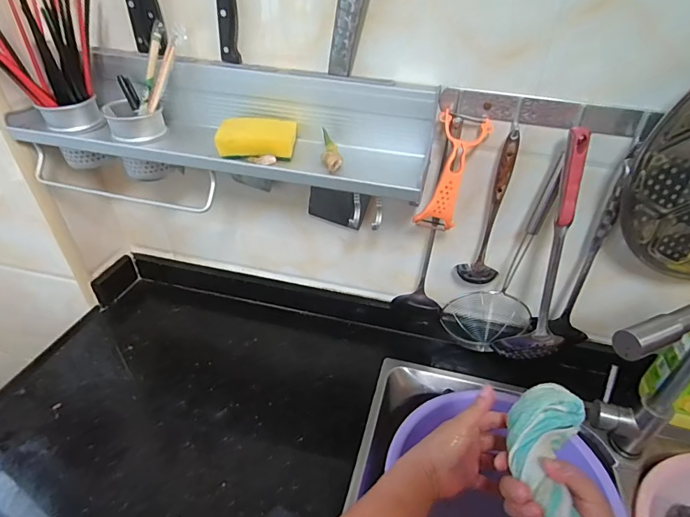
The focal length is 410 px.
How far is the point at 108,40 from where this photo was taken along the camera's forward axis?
637 millimetres

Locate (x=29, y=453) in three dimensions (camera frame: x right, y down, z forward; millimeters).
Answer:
(-438, 273, 601)

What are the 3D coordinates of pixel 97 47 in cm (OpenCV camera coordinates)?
(-35.3, -30.3, 64.1)

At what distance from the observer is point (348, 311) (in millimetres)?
809

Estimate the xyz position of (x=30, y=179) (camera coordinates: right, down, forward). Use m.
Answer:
(-0.478, -0.118, 0.680)

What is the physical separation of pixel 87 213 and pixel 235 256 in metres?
0.264

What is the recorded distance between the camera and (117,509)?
539mm

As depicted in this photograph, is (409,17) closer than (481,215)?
Yes

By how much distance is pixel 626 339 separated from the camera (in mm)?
355

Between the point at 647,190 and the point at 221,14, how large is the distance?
58.0 centimetres

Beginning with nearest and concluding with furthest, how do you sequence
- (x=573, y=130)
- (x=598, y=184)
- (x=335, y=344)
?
(x=573, y=130)
(x=598, y=184)
(x=335, y=344)

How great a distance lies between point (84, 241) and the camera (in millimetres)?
785

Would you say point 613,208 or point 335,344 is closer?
point 613,208

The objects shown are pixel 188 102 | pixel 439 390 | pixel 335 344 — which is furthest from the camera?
pixel 335 344

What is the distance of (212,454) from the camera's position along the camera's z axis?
59.2cm

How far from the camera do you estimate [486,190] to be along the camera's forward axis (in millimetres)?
603

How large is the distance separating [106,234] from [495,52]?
29.52 inches

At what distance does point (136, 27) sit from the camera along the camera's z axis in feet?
1.948

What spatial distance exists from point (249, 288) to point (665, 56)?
2.473ft

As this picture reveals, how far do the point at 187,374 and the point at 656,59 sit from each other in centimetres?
81.4

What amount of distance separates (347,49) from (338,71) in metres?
0.030

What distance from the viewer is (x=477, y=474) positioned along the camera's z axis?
43.5 centimetres

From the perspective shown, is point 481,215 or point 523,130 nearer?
point 523,130
